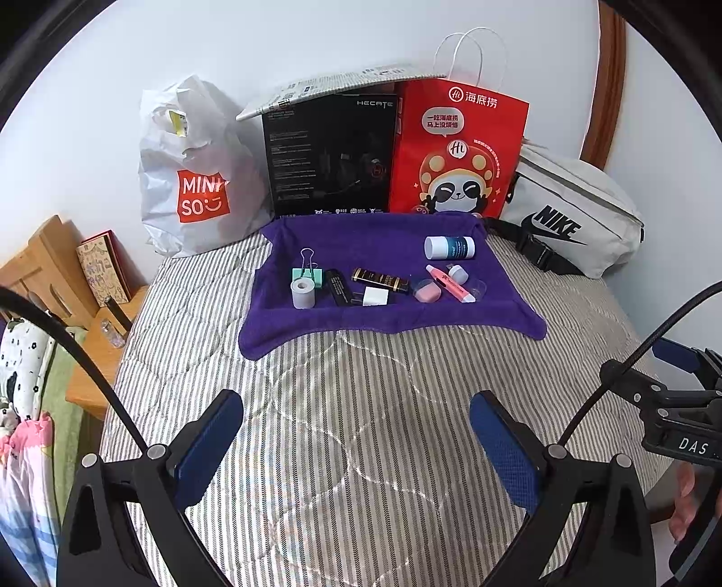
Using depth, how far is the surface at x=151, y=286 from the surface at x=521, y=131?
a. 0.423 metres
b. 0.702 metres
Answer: b
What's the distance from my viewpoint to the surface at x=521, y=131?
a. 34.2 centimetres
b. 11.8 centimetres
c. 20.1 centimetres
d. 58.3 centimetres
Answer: a
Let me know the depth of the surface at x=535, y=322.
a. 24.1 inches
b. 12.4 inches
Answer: b
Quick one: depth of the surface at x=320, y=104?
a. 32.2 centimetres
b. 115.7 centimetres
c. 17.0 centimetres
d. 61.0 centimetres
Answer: a
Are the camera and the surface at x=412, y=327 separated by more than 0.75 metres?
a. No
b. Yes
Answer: a
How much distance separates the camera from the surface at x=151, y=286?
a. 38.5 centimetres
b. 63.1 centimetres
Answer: a
